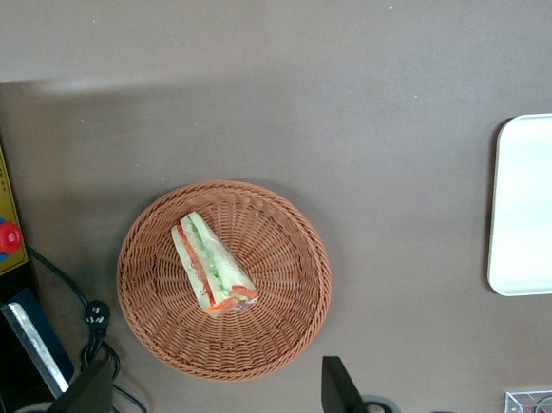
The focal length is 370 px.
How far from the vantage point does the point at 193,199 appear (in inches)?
19.21

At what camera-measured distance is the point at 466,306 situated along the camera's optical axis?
1.854ft

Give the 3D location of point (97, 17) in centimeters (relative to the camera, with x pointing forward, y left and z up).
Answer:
(48.9, 23.7, 25.0)

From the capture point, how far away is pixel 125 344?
22.02 inches

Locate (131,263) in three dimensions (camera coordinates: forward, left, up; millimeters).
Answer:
(498, 198, -78)

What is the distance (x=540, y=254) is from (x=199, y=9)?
0.603 metres

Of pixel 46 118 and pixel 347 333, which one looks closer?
pixel 46 118

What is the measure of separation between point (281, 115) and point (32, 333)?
433 millimetres

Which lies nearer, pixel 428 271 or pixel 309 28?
pixel 309 28

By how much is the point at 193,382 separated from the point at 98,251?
0.254 m

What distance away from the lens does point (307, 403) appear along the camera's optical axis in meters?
0.585

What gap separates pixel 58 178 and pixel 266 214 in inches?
11.92

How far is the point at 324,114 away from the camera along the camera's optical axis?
518 millimetres

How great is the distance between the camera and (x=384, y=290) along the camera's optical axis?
55.9 centimetres

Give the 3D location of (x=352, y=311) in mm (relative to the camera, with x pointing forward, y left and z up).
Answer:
(563, -117, -162)

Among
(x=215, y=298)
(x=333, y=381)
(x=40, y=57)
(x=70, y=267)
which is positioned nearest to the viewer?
(x=333, y=381)

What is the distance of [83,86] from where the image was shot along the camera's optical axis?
1.647 feet

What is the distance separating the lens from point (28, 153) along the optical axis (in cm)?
51.2

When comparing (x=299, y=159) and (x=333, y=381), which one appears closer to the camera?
(x=333, y=381)

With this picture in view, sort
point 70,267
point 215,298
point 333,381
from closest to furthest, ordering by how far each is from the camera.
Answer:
point 333,381
point 215,298
point 70,267

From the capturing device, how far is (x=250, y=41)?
1.642ft

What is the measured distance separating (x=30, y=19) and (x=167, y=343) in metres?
0.475

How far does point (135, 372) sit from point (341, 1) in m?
0.622
